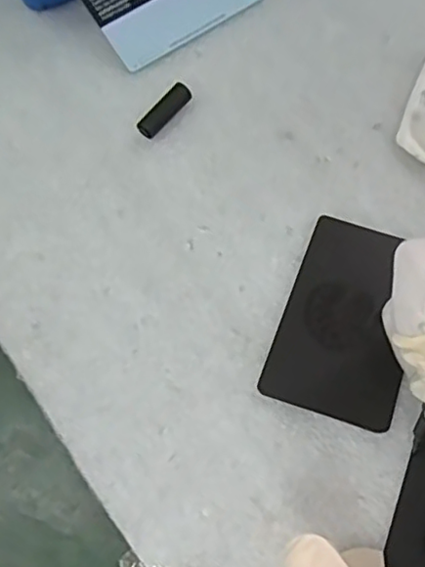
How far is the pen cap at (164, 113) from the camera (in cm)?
30.0
